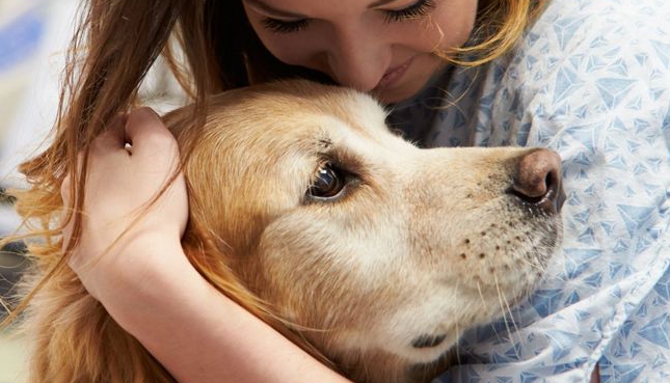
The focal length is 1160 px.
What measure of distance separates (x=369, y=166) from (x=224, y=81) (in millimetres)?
246

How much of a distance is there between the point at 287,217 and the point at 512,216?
0.21 m

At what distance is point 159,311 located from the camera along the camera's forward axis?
963 millimetres

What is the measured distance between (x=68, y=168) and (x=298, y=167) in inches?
8.7

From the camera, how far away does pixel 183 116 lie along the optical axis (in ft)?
3.78

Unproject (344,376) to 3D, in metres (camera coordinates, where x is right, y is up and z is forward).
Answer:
(0.01, -0.18, 1.12)

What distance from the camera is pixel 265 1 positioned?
3.54 ft

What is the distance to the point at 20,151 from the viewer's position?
4.31 ft

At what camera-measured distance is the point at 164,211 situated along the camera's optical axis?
1023 mm

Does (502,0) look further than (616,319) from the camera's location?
Yes

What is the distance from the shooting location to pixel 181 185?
1074 mm

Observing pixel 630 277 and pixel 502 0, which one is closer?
pixel 630 277

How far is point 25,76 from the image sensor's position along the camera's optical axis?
3.66 m

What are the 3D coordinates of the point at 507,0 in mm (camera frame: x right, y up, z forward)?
(173, 193, 1175)

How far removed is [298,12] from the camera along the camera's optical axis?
107 cm

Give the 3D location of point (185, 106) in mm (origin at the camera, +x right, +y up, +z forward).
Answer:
(-156, 89, 1198)

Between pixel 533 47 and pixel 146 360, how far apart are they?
468 mm

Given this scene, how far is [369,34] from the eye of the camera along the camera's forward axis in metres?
1.10

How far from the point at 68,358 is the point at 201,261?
0.15m

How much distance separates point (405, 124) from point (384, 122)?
0.50 feet
